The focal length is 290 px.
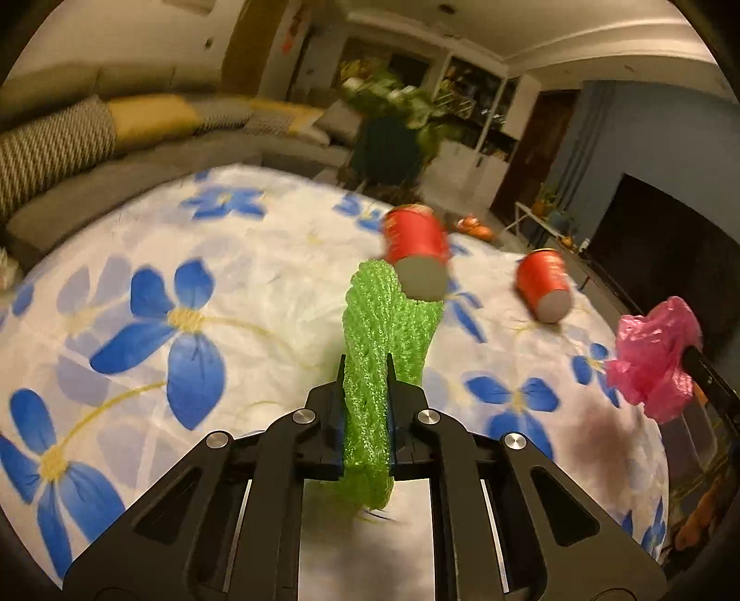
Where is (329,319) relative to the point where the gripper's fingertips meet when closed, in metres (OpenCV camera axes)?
(-0.023, -0.019, 0.050)

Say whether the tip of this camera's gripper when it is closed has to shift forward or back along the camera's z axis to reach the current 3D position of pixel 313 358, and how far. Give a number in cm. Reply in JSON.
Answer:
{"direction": "forward", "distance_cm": 2.5}

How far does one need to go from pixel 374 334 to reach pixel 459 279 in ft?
0.719

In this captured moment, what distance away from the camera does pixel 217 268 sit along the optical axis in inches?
6.86

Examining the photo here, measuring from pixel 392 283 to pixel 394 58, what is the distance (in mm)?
5262

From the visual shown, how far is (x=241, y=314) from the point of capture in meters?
0.154

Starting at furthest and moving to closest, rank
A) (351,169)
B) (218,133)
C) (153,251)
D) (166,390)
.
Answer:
(218,133) → (351,169) → (153,251) → (166,390)

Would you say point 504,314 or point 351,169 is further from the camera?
point 351,169

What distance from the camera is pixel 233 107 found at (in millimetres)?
1519

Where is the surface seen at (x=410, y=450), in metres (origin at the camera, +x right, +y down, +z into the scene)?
(0.012, 0.042, 0.066)

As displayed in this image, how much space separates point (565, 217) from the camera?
212.7 cm

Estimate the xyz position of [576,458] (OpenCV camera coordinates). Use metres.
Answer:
(0.166, 0.130, 0.147)

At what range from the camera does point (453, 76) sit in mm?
3559

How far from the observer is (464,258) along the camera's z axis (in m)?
0.373

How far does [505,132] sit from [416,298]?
15.284ft

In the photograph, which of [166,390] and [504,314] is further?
[504,314]

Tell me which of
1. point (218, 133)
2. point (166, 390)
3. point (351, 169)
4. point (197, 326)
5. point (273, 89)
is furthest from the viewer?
point (273, 89)

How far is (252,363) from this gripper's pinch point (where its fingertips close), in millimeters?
60

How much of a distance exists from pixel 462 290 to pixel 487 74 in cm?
526.1

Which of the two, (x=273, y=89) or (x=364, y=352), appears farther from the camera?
(x=273, y=89)

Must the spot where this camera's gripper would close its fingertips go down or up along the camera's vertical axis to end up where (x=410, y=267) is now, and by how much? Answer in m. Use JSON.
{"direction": "up", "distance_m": 0.054}

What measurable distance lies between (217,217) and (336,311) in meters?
0.143

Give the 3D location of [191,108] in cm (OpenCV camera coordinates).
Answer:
(-101.5, -107.5, 112.2)

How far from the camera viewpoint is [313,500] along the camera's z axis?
99mm

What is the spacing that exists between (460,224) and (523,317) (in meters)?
0.682

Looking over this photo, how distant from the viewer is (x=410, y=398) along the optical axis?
0.087 meters

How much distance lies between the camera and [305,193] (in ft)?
1.131
